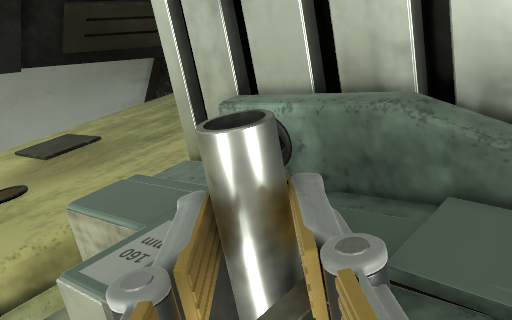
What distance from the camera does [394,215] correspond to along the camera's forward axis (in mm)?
208

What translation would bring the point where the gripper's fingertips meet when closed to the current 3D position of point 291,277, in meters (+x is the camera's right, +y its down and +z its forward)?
(0.014, 0.018, 0.009)

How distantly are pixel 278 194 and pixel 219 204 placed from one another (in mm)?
21

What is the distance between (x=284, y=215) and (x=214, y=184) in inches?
1.09

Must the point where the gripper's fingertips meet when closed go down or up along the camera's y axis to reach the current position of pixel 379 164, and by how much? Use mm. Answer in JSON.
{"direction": "up", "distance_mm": 24}

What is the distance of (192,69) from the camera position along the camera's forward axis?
1.074 feet

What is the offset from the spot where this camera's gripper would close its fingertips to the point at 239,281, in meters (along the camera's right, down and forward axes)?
(-0.006, 0.020, 0.009)

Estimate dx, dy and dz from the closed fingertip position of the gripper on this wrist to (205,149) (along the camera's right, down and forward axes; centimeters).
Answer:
(-1.7, -2.9, -0.5)

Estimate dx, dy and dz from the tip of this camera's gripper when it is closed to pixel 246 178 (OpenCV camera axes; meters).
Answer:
(-0.003, -0.019, -0.007)

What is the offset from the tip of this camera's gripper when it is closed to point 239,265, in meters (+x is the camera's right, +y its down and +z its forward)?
(-0.005, 0.013, 0.006)

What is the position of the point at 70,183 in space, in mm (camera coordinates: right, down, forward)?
(-230, 29, 597)

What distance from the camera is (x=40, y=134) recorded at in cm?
176.8

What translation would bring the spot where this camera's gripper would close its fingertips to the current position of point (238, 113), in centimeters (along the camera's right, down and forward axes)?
(-0.6, -4.3, 1.2)

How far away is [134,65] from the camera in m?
1.880

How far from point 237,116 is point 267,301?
0.230ft

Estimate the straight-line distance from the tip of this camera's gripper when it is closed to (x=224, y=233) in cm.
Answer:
1.2

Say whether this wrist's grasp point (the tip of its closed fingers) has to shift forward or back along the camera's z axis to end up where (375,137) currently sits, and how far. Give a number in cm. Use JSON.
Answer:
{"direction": "forward", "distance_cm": 4.6}

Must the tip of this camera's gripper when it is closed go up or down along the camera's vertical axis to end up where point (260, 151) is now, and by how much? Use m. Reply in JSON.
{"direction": "up", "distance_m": 0.029}

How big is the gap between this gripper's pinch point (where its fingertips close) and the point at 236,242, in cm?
0.8

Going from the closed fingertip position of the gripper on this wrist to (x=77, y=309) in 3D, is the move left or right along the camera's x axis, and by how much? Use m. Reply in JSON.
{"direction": "left", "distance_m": 0.074}
